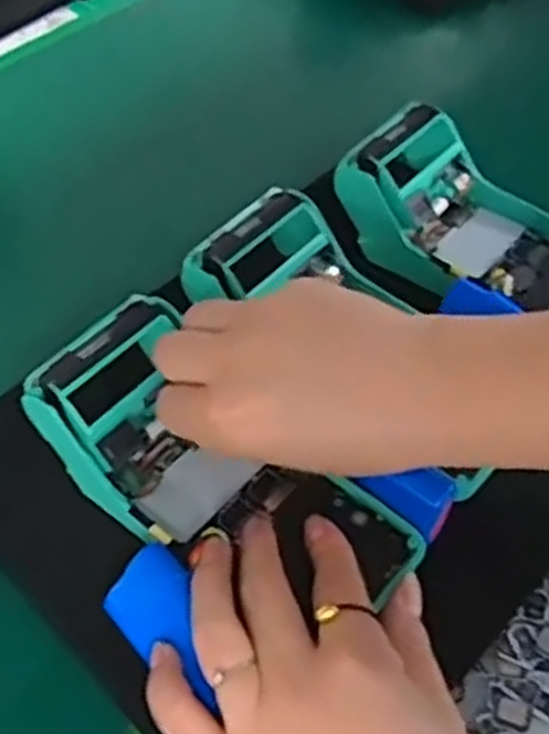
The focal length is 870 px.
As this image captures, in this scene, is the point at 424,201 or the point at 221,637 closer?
the point at 221,637

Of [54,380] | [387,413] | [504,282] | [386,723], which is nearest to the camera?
[386,723]

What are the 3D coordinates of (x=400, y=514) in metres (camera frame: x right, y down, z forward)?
(0.053, 0.062, 0.370)

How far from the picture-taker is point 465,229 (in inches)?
19.88

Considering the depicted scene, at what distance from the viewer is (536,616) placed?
0.380 m

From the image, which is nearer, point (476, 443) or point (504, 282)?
point (476, 443)

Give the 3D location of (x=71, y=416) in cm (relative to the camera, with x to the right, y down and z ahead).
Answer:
(-8.5, 2.0, 35.9)

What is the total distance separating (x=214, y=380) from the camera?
335 millimetres

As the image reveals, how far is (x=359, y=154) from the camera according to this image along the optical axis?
1.503ft

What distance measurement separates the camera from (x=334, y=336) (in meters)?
0.321

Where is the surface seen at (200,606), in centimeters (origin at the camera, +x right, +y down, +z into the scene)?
(-2.7, 8.7, 31.9)

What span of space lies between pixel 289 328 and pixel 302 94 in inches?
25.57

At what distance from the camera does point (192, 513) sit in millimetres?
377

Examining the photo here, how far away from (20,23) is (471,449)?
23.34 inches

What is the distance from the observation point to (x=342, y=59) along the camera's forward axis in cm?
87.3

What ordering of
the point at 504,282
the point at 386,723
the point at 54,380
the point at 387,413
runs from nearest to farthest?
the point at 386,723
the point at 387,413
the point at 54,380
the point at 504,282

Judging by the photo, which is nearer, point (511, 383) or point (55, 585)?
point (511, 383)

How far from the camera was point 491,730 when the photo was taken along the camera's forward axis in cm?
35.1

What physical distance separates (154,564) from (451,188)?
27.3 centimetres

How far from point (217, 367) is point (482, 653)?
165mm

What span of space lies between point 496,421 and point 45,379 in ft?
0.600

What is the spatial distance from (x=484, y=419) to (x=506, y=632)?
0.383 feet

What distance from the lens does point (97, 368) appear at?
366 millimetres
